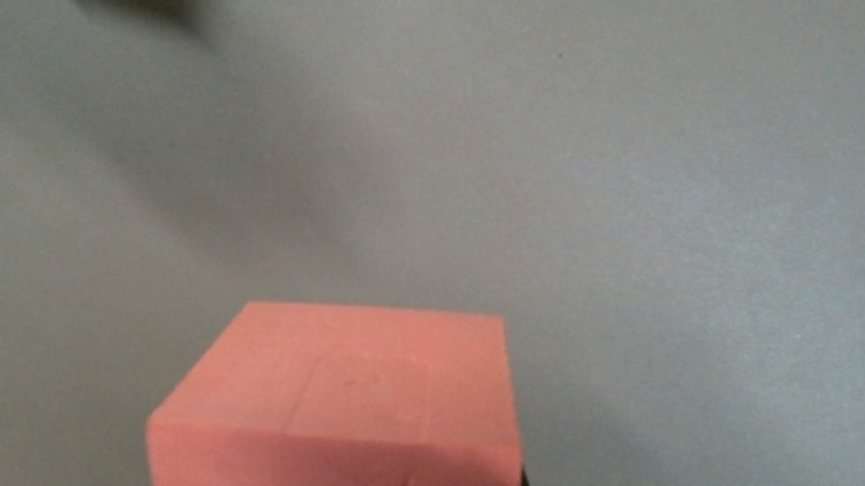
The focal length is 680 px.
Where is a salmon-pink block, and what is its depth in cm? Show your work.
Pixel: (335, 451)
Endpoints: (153, 476), (520, 476)
Span in pixels = 520 - 153 = 367 px
True span ≈ 6.1 cm
Distance = focal length · true span / span in pixels = 680 · 6.1 / 367 = 11.3 cm
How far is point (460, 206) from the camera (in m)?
0.311
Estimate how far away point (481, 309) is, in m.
0.320
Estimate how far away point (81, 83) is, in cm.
31.9
